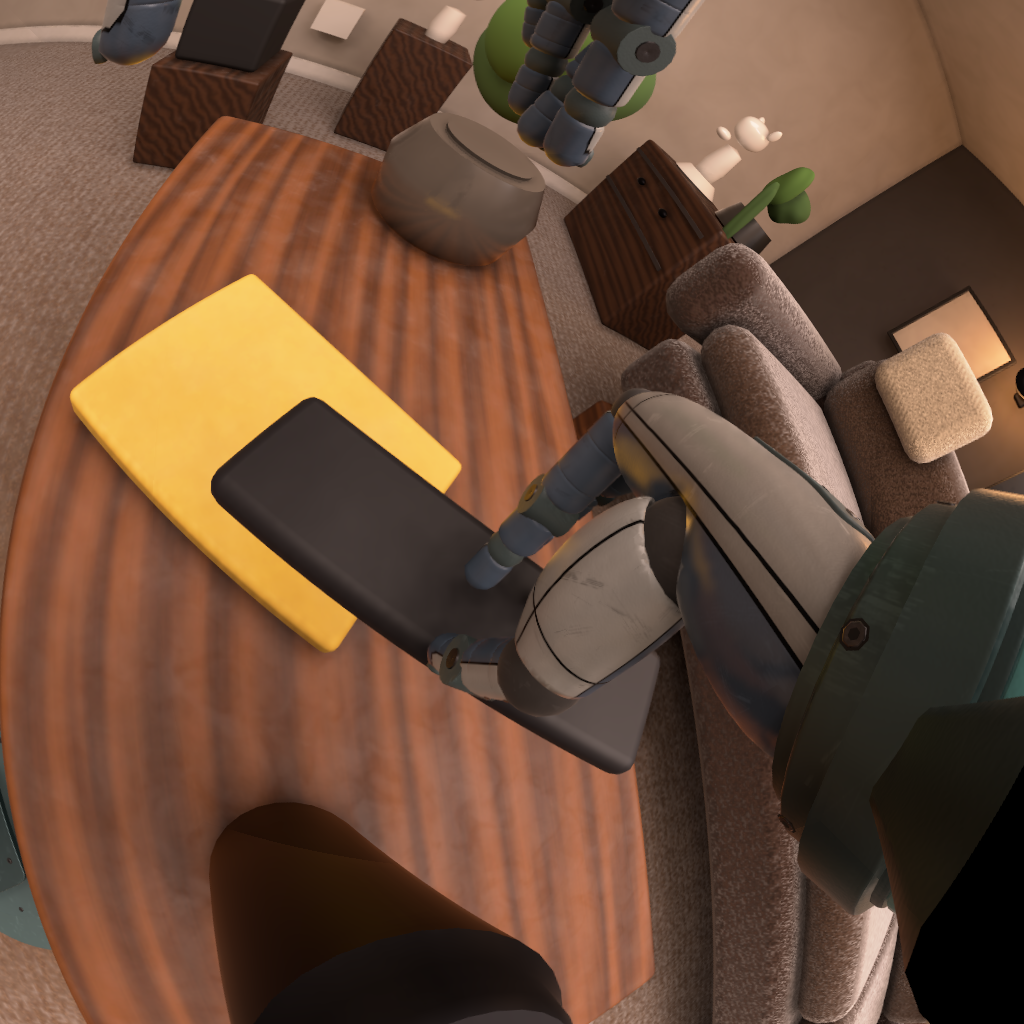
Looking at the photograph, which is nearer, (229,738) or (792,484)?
(792,484)

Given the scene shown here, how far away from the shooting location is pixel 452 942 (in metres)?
0.10

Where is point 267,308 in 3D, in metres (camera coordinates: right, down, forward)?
(-0.229, -0.190, 0.356)

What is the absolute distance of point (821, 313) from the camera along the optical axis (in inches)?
109.19

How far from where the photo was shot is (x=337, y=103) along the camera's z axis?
4.833 ft

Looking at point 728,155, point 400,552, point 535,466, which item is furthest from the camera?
point 728,155

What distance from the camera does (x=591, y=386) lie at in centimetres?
170.1

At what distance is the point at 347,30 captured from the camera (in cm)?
119.1

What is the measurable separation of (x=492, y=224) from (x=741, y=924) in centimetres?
153.6

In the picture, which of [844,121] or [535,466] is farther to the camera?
[844,121]

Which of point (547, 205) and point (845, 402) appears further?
point (547, 205)

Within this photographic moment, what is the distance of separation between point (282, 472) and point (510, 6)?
52.3 centimetres

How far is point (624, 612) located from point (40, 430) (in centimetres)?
42.8

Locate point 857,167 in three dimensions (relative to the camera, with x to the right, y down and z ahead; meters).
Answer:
(2.603, -2.595, 2.025)

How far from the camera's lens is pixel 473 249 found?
1.846 ft

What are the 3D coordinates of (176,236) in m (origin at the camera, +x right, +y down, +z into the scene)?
(-0.365, -0.300, 0.338)

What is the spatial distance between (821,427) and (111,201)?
229.8 cm

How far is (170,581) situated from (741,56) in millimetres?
3317

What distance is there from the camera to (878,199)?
7.279ft

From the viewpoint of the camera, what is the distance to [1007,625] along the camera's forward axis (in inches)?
0.96

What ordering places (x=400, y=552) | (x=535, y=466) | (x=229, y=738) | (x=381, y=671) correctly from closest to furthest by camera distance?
(x=400, y=552) → (x=229, y=738) → (x=381, y=671) → (x=535, y=466)

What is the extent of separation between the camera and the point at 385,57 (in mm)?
1083

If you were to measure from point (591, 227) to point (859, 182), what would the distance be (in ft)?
8.30
